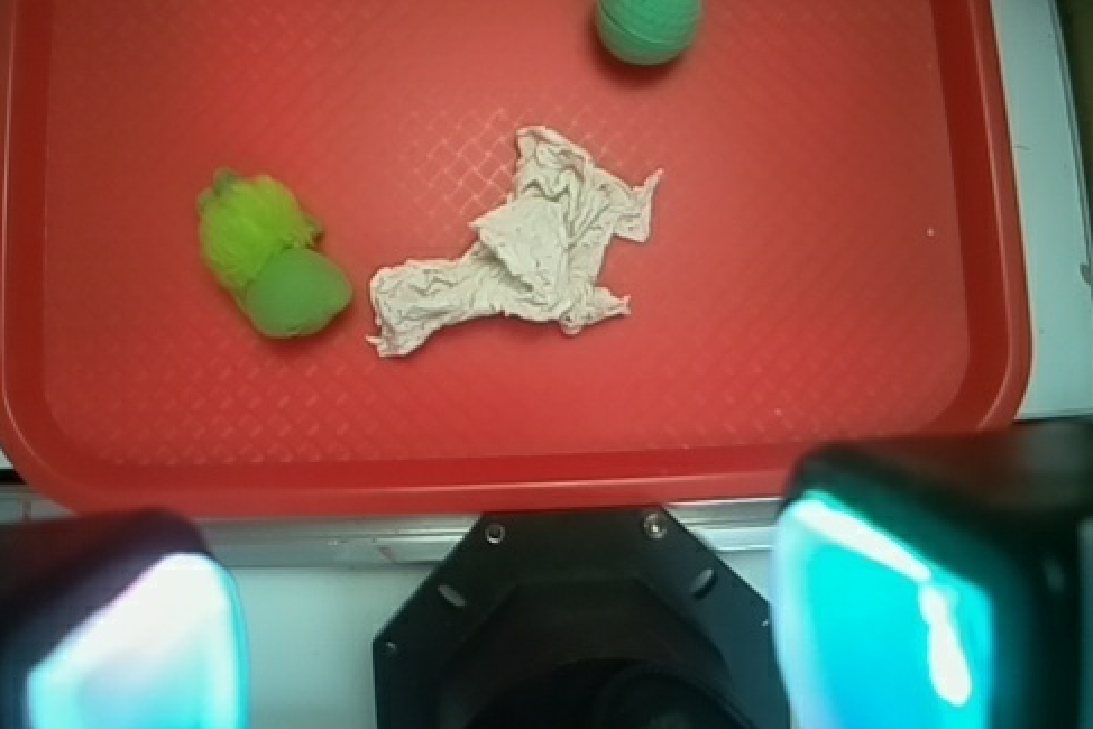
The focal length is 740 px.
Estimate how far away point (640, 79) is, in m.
0.304
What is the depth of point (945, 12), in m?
0.302
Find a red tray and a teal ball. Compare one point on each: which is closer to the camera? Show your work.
Red tray: pixel (149, 16), depth: about 30.5 cm
Teal ball: pixel (647, 10), depth: about 27.0 cm
Compare the depths: 27.0 < 30.5
Answer: teal ball
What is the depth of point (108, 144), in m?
0.300
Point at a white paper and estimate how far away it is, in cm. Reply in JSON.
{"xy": [519, 252], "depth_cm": 27.0}
